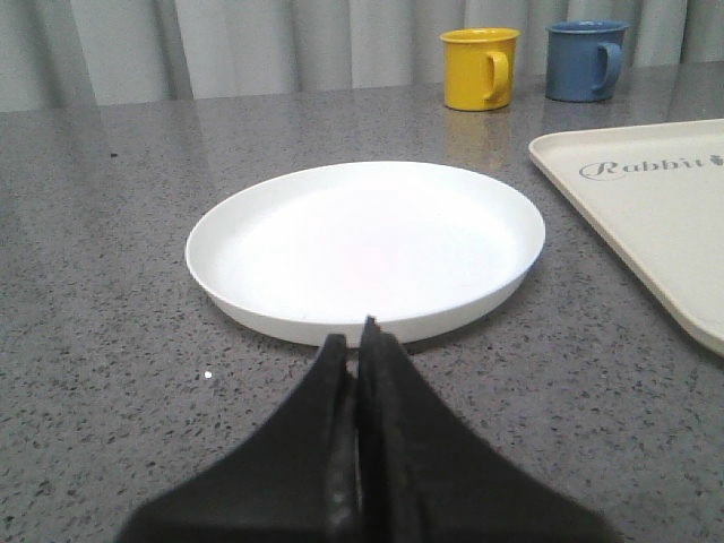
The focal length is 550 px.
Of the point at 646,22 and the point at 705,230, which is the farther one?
the point at 646,22

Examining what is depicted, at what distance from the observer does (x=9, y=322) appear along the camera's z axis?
0.268 metres

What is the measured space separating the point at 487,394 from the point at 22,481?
160 mm

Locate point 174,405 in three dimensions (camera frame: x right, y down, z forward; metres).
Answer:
(-0.071, 0.060, 0.209)

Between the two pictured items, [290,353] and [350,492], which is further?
[290,353]

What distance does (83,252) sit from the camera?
332 millimetres

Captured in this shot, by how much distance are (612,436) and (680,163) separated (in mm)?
272

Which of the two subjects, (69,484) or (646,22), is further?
(646,22)

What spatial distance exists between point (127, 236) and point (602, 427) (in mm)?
288

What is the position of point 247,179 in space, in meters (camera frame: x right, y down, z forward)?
(-0.091, -0.053, 0.435)

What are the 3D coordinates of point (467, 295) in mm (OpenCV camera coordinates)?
(49, 23, 258)

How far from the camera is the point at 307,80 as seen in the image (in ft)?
2.310

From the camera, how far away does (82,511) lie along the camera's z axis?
6.72 inches

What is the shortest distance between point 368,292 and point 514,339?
0.073m

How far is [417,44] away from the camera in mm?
688

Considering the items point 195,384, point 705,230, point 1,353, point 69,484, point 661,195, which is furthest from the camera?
point 661,195

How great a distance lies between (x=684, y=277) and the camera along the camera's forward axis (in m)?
0.259

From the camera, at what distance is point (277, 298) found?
268 mm

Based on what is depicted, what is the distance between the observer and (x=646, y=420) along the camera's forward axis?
0.188 meters

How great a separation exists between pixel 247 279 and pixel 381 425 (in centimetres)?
21.0

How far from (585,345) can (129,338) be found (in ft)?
0.643

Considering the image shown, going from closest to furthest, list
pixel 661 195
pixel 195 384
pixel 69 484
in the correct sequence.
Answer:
pixel 69 484
pixel 195 384
pixel 661 195

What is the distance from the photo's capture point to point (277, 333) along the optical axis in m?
0.233
